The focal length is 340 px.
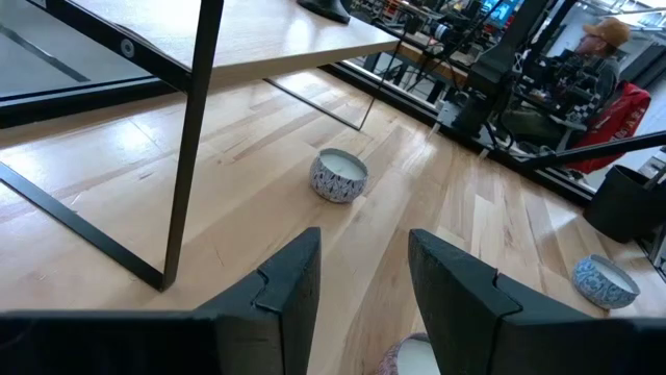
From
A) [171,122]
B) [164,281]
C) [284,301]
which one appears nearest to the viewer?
[284,301]

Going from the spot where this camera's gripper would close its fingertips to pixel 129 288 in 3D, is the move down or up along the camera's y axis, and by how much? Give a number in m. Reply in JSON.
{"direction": "down", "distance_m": 0.041}

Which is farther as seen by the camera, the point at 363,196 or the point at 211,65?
the point at 363,196

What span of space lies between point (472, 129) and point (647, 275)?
375 millimetres

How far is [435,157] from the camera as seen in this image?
584mm

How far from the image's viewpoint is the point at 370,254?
318 millimetres

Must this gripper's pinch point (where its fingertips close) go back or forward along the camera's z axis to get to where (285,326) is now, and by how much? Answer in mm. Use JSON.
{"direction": "back", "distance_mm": 47}

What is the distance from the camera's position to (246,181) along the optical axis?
0.334 m

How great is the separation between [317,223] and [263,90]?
300 millimetres

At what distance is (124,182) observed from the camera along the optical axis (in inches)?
10.74

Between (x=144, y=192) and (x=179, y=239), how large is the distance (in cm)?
10.9

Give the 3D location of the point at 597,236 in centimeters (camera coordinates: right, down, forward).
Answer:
(45.1, 7.9, 57.5)

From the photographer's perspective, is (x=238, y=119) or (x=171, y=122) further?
(x=238, y=119)

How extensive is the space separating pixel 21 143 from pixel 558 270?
0.580m

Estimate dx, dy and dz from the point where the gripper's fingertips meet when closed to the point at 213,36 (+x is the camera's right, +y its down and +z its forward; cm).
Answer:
(-5.7, -7.8, 1.9)

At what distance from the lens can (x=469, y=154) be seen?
0.671m

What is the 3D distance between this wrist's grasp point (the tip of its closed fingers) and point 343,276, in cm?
18.1

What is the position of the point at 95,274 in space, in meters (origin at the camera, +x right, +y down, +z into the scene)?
(-0.148, 0.051, 0.206)

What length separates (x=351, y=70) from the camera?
0.794 meters

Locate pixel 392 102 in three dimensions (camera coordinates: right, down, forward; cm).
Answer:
(12.6, -19.5, 74.5)

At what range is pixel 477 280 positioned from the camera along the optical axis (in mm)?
70

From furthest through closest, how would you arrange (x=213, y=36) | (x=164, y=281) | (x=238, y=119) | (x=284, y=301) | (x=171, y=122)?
1. (x=238, y=119)
2. (x=171, y=122)
3. (x=164, y=281)
4. (x=213, y=36)
5. (x=284, y=301)

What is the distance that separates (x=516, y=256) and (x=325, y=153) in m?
0.271

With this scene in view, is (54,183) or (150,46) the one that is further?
(54,183)

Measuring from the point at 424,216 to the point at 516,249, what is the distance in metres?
0.136

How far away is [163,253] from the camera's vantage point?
0.774 ft

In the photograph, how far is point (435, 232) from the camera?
39.2 cm
